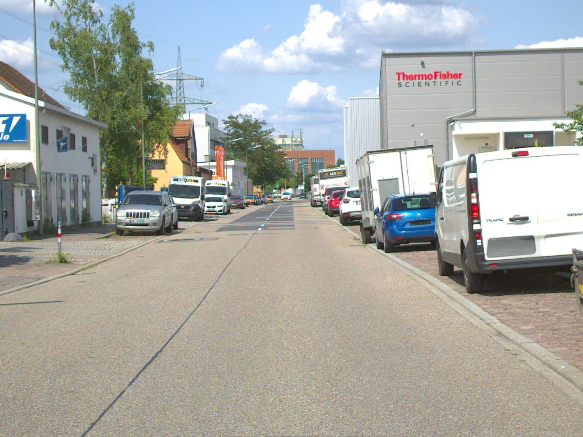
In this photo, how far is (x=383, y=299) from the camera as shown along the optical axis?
17.3 meters

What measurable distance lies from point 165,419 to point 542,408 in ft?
8.80

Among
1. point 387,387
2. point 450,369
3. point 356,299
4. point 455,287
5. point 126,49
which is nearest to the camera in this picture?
point 387,387

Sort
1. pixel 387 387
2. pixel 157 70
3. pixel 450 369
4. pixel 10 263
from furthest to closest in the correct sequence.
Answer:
pixel 157 70 > pixel 10 263 > pixel 450 369 > pixel 387 387

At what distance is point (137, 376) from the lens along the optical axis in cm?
1031

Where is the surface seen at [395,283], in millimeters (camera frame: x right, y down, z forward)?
(1658, 1031, 19861)

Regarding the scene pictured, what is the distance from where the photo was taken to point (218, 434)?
307 inches

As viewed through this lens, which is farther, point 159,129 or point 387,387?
point 159,129

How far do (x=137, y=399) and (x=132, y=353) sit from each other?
2.71 m

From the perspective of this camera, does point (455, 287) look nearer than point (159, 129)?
Yes

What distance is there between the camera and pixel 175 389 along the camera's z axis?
9455 millimetres

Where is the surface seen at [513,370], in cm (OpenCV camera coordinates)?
(190, 129, 1070)

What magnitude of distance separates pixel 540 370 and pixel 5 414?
455 cm

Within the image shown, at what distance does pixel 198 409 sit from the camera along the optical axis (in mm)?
8683

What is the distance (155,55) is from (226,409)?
2637 inches

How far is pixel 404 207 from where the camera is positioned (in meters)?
30.2

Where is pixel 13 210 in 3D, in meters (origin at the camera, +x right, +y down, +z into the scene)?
(-8.86, -0.26, 39.77)

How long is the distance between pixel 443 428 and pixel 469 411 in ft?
1.96

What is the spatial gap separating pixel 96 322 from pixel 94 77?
53.2 m

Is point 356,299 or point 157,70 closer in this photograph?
point 356,299

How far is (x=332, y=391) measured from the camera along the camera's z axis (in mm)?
9540

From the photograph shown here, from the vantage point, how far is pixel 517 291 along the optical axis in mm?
17454

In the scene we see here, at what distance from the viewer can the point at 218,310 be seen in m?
15.9
